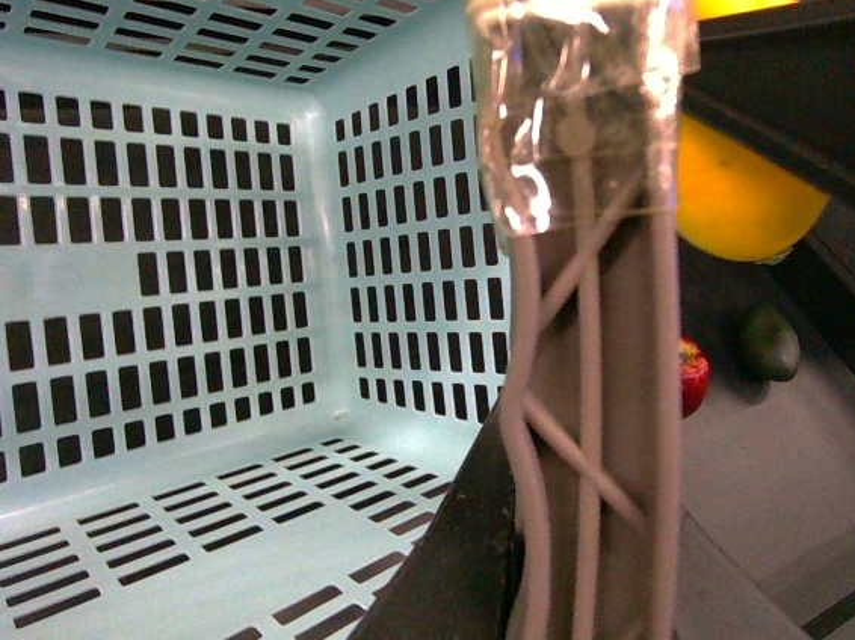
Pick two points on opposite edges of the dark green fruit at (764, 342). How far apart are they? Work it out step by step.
Physical size ≈ 6.7 cm
Edges: (739, 342), (798, 342)
Size in pixels = 798 - 739 = 59 px
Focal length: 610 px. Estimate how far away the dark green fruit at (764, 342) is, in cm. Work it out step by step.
Distance from the camera = focal length * physical size / size in pixels = 610 * 6.7 / 59 = 69.3 cm
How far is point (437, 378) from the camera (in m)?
0.29
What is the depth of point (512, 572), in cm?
6.3
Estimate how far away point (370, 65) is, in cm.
28.8
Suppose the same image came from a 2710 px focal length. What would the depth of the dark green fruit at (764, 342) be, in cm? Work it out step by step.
Distance from the camera = focal length * physical size / size in pixels = 2710 * 6.7 / 59 = 307.7 cm
